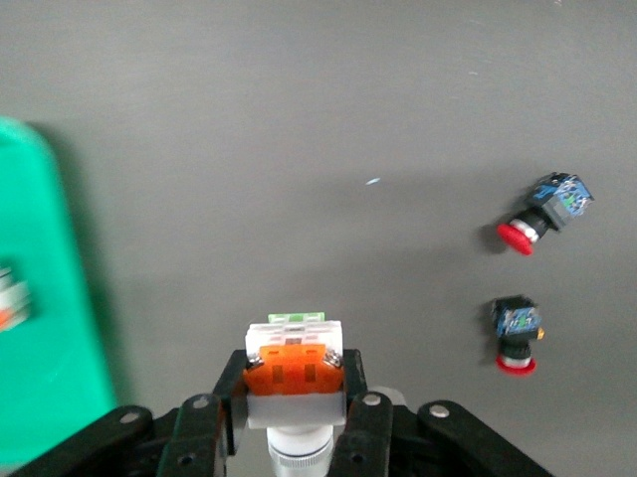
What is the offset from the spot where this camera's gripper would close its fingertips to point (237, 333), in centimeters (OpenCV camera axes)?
(-7.5, 3.0, 22.6)

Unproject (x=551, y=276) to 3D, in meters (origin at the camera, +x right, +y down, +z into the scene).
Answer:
(0.239, 0.035, 0.397)

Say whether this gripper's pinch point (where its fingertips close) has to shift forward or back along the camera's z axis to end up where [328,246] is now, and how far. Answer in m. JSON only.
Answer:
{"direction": "forward", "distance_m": 0.204}

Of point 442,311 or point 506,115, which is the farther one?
point 442,311

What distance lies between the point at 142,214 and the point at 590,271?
1.469 ft

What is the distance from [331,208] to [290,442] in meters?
0.236

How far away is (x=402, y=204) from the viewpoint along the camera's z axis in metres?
0.360

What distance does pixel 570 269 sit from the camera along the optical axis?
0.396 metres

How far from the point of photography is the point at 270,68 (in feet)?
1.033

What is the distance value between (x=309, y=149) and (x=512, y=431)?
410mm

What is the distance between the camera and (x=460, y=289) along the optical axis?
0.393 metres

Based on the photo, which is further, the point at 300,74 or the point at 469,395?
the point at 469,395

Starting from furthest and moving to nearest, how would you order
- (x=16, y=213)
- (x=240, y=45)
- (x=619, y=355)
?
(x=619, y=355) > (x=16, y=213) > (x=240, y=45)

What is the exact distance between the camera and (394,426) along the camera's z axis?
11.2 centimetres

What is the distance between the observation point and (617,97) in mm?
343

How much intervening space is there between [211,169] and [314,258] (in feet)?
0.407

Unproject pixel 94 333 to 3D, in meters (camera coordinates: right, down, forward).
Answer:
(-0.208, 0.083, 0.349)

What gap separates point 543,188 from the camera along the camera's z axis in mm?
354

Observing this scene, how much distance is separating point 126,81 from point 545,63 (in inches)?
13.86

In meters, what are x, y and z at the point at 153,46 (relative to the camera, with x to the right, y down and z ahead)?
(-0.133, -0.156, 0.303)

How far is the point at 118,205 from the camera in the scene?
34.0cm

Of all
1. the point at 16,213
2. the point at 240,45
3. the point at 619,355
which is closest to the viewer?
the point at 240,45

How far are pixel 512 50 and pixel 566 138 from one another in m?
0.097

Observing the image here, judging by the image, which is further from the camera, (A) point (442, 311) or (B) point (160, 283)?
(A) point (442, 311)

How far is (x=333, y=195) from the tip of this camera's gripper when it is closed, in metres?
0.217

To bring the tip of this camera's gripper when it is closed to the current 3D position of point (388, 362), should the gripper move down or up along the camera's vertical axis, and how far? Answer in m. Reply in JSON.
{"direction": "down", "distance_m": 0.067}

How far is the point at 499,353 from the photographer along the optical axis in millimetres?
409
